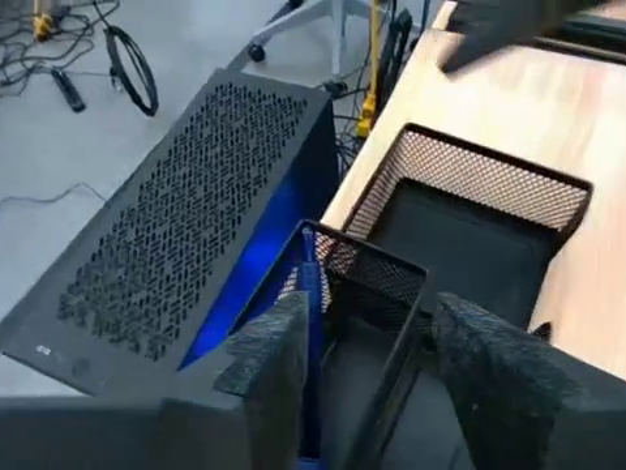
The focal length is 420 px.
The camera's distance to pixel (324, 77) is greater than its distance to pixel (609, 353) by one hundred forty centimetres.
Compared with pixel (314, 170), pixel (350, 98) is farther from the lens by seventy-three centimetres.
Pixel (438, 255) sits twenty-five centimetres from the camera.
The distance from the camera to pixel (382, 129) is thirty-one centimetres.
